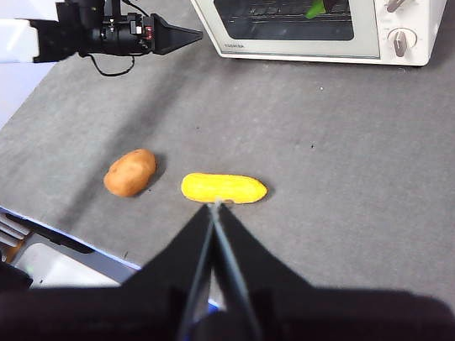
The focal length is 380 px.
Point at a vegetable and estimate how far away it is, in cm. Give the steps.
Position in the image: (127, 178)
Edges: (111, 192), (151, 152)
Apparent size = sqrt((151 - 111)^2 + (192 - 152)^2) = 57 px
True size ≈ 9.2 cm
Distance from the camera = focal length * true size / apparent size = 380 * 9.2 / 57 = 61.3 cm
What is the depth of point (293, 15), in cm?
58.5
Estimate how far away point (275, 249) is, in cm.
50.2
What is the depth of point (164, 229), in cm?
58.8
